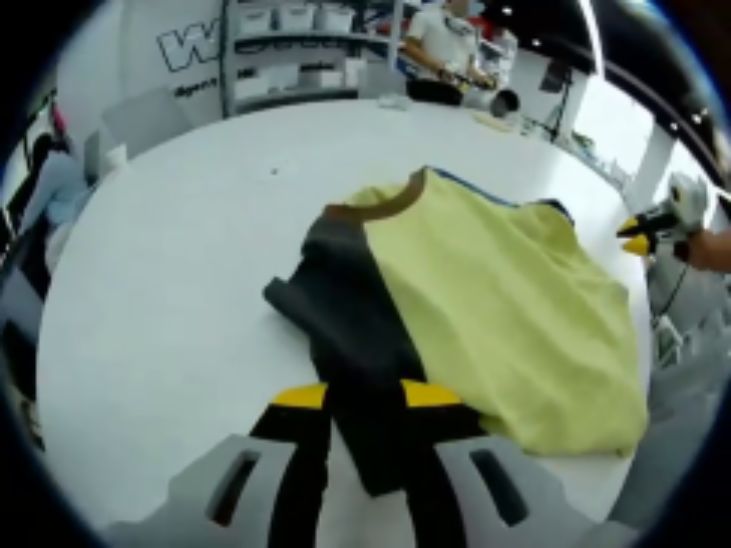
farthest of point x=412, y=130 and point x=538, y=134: Point x=538, y=134.
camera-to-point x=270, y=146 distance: 38.2 cm.
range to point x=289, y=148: 37.3 cm.
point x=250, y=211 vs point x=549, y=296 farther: Point x=250, y=211.
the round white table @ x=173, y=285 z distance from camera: 16.5 cm.
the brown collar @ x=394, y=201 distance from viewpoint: 22.9 cm.
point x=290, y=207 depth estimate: 25.1 cm.
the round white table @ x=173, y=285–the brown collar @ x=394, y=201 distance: 22.7 cm.
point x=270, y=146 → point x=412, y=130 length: 35.1 cm.
